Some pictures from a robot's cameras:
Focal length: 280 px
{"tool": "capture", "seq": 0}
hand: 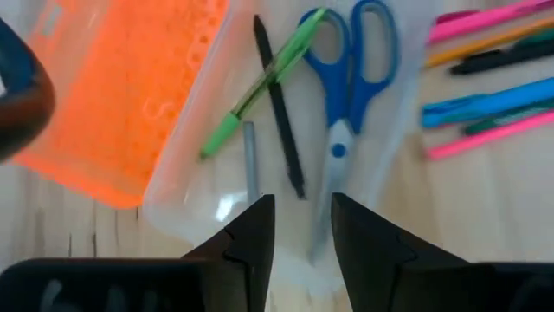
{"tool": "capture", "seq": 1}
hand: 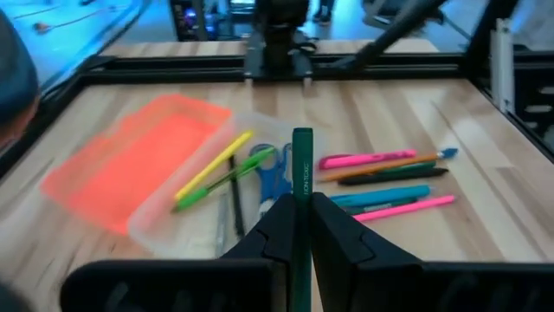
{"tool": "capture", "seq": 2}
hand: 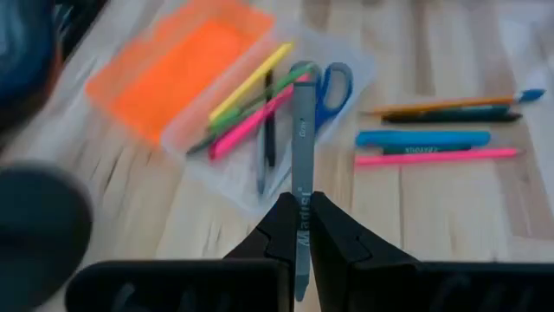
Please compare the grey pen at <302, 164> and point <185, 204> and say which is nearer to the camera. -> the grey pen at <302, 164>
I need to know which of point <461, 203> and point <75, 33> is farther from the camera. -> point <75, 33>
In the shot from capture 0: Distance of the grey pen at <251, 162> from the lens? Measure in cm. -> 20.6 centimetres
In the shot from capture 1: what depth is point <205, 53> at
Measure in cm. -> 60.5 centimetres
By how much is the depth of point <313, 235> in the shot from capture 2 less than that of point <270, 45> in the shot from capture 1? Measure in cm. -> 40.2 centimetres
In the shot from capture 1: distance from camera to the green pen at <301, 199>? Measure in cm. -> 10.0 centimetres
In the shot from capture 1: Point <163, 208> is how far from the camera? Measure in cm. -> 29.9 centimetres
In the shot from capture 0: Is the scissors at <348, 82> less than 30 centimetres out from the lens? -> yes
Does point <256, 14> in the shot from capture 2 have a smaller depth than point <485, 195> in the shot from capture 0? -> no
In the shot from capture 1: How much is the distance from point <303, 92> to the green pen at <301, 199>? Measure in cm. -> 42.0 centimetres
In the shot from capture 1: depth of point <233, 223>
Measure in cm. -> 30.0 centimetres
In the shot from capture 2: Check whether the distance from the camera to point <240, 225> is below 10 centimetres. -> no
